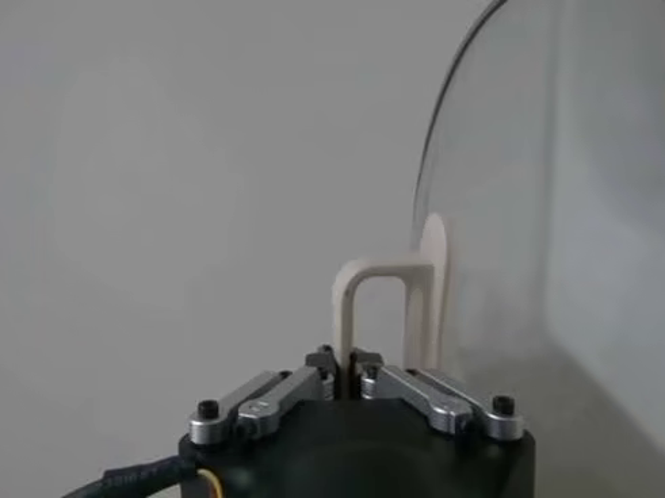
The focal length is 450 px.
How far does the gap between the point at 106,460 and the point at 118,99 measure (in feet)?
1.91

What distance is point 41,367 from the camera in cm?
68.1

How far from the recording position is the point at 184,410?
695mm

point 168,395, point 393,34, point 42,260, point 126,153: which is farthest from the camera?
point 168,395

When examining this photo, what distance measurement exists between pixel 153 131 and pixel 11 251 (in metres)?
0.29

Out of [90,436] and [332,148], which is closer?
[332,148]

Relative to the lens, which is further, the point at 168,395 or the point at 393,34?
the point at 168,395

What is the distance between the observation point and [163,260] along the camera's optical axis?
0.63 m

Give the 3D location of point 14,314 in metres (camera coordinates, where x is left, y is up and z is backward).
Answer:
(0.488, -0.100, -0.657)

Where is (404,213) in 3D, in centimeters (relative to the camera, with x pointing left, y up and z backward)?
(-9.4, 4.7, -60.0)

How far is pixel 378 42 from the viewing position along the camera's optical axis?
54.3 centimetres

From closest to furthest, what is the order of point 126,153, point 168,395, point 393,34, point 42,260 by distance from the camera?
point 393,34
point 126,153
point 42,260
point 168,395

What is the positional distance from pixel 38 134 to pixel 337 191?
0.41 metres

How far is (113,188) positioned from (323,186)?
288 millimetres

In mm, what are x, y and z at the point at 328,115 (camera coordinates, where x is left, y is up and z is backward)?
(6, 168, -567)

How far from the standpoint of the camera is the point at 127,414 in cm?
70.0

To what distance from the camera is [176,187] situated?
59.6cm

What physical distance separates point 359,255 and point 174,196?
265 mm

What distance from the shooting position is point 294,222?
606 millimetres

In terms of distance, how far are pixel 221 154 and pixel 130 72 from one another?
15.1cm

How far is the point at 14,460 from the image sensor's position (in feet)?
2.41

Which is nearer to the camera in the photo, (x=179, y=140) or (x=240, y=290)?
(x=179, y=140)

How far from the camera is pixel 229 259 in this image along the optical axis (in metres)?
0.62
